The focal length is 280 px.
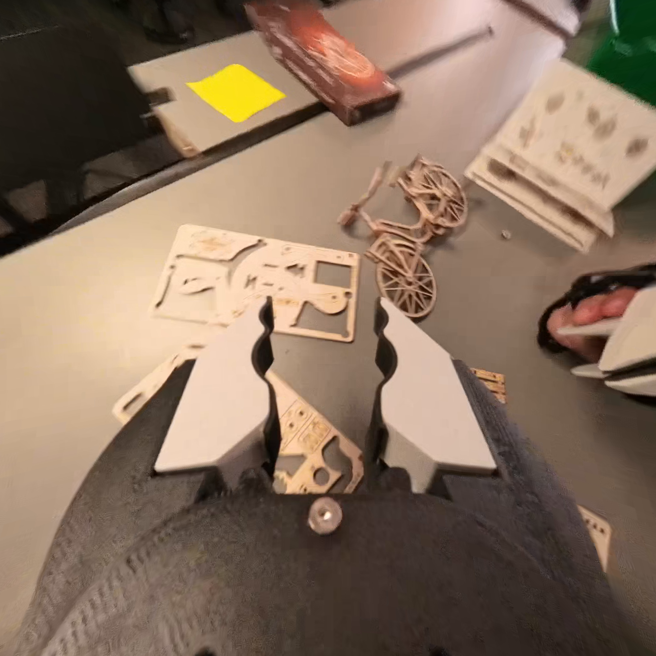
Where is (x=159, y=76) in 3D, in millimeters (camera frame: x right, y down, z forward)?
(-197, -294, 321)

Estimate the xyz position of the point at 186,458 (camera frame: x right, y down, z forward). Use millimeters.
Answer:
(-33, 30, 63)

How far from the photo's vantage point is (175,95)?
1.028ft

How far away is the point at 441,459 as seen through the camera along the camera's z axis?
0.06 meters

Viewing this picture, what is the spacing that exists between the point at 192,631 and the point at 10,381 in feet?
0.83

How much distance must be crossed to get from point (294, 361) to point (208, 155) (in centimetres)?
24.2

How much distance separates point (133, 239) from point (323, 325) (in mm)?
184

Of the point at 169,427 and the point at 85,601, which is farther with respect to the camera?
the point at 169,427

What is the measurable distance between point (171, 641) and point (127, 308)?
0.24 meters

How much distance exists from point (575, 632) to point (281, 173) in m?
0.34

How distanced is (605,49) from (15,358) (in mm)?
636

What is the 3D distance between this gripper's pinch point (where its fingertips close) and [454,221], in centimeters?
21.7

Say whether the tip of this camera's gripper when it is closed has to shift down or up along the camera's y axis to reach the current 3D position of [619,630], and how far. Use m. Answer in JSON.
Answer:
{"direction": "down", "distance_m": 0.061}

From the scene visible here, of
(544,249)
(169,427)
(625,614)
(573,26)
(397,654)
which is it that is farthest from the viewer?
(573,26)

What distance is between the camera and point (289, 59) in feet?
1.14

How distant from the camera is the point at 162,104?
0.30m

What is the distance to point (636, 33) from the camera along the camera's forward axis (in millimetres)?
399

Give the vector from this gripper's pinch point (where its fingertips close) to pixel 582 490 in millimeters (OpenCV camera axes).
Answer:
(203, 144, 67)

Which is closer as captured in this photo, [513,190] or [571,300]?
[571,300]

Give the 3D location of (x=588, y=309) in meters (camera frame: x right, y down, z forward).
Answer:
(0.171, -0.012, 0.181)

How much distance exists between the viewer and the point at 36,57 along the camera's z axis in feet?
0.79

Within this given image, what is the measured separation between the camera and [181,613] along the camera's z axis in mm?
40

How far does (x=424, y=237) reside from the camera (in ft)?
0.88

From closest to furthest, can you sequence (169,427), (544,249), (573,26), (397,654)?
(397,654) → (169,427) → (544,249) → (573,26)

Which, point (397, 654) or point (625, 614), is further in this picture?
point (625, 614)

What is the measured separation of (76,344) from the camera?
8.07 inches

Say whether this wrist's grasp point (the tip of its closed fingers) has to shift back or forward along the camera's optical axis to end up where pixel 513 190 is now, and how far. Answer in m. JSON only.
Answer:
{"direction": "forward", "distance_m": 0.171}
